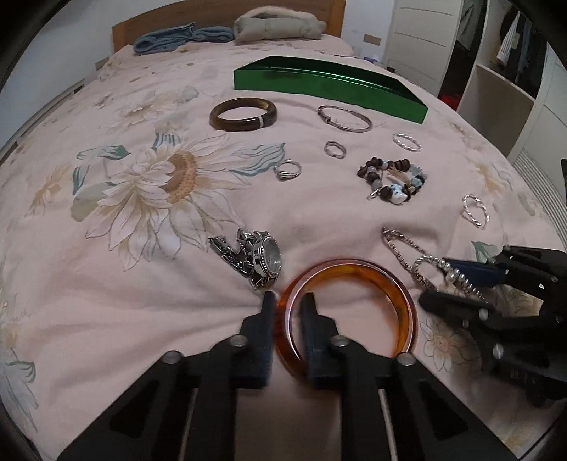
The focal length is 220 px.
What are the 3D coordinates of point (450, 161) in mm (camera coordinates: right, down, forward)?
(203, -101, 205)

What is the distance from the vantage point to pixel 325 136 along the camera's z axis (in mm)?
194

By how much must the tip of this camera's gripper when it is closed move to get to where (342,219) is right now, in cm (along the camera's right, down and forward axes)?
(3.4, -4.9, 0.4)

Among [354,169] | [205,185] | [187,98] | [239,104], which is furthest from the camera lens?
[187,98]

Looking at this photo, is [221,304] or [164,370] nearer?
[164,370]

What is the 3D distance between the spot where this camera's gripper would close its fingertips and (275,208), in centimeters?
5.6

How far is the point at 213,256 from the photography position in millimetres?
113

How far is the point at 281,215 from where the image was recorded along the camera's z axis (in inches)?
5.18

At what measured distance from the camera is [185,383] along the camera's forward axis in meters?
0.060

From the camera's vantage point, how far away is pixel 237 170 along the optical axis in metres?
0.151

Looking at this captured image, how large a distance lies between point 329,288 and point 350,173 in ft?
0.320

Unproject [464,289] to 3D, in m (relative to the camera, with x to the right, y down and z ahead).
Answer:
(0.121, 0.033, 0.111)

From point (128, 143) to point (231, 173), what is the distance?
0.481ft

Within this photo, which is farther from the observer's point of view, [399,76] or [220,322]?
[399,76]

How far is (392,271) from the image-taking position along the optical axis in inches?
4.63

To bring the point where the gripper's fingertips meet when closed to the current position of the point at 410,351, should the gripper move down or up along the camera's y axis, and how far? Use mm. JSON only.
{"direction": "down", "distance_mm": 20}

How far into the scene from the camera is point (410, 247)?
128 mm

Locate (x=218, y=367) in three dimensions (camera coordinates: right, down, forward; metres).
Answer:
(-0.024, 0.042, 0.062)

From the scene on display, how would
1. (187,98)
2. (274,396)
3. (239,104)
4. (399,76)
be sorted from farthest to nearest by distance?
(399,76), (187,98), (239,104), (274,396)

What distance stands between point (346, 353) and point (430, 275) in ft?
0.284

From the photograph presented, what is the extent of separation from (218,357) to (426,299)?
11.4 centimetres

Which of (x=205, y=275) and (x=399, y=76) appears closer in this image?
(x=205, y=275)

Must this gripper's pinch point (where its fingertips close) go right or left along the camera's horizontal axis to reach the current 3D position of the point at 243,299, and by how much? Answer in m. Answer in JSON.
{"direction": "left", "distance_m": 0.022}

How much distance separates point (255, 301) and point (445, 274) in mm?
124

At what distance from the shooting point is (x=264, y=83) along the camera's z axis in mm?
264

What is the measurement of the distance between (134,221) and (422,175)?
0.244 metres

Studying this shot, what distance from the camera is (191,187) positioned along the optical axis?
13.7cm
